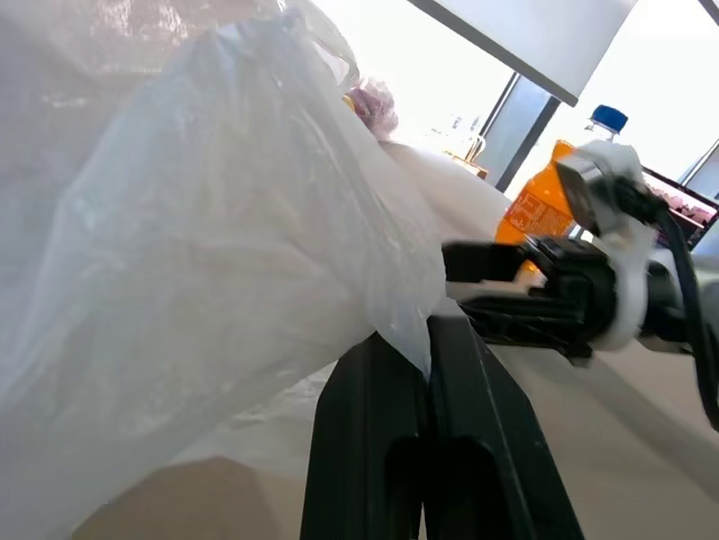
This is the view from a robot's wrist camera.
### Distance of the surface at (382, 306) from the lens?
0.077 meters

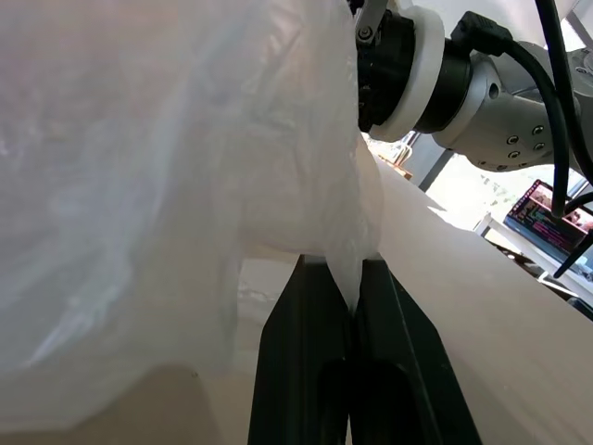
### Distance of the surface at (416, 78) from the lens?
0.163 meters

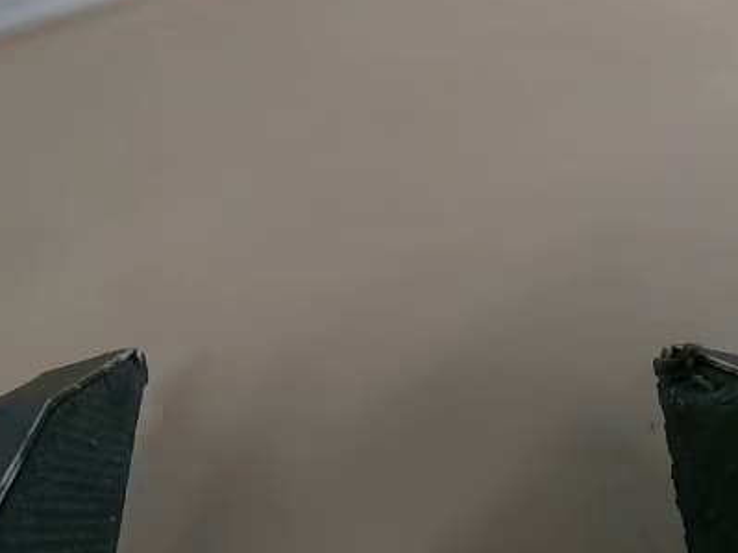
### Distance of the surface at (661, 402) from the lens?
0.092 meters

